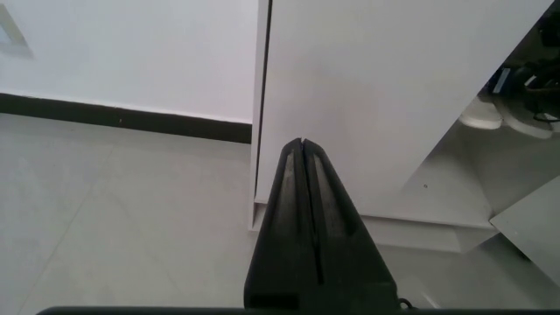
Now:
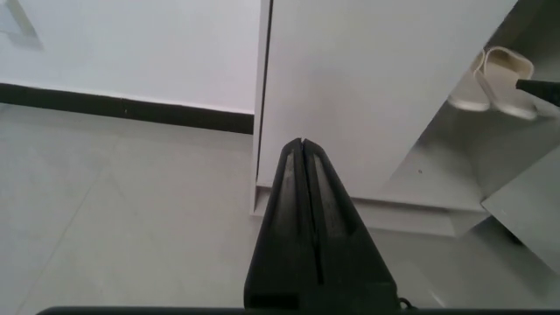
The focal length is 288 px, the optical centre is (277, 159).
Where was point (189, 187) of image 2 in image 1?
[185, 201]
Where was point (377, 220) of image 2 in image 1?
[383, 236]
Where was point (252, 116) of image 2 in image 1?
[250, 125]
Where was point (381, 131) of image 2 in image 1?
[386, 151]
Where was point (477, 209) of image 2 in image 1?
[485, 226]
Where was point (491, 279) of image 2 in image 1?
[499, 298]
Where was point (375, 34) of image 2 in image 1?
[381, 53]
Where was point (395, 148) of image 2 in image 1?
[400, 168]
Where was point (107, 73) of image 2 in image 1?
[100, 82]
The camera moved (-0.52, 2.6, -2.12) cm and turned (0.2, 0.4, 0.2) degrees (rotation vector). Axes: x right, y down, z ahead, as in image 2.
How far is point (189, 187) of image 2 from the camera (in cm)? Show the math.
Match in image 1: (185, 201)
Lens distortion: small
Corrected for the turn = (185, 201) rotated by (-0.2, -0.4, -0.2) degrees = (183, 202)
Disparity in y = 202 - 187 = 15 px
Pixels from centre = 202 - 159 = 43 px
Depth = (focal length * move down - pixels from centre * move ahead) / disparity = (288 * 2.6 - 43 * (-2.12)) / 15 = (748.8 - (-91.16)) / 15 = 839.96 / 15 = 56.0 cm
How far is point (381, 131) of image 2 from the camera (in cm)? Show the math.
Match in image 1: (386, 151)
Lens distortion: small
Corrected for the turn = (386, 151) rotated by (-0.2, -0.4, -0.2) degrees = (384, 152)
Disparity in y = 152 - 131 = 21 px
Pixels from centre = 152 - 159 = -7 px
Depth = (focal length * move down - pixels from centre * move ahead) / disparity = (288 * 2.6 - (-7) * (-2.12)) / 21 = (748.8 - 14.84) / 21 = 733.96 / 21 = 35.0 cm
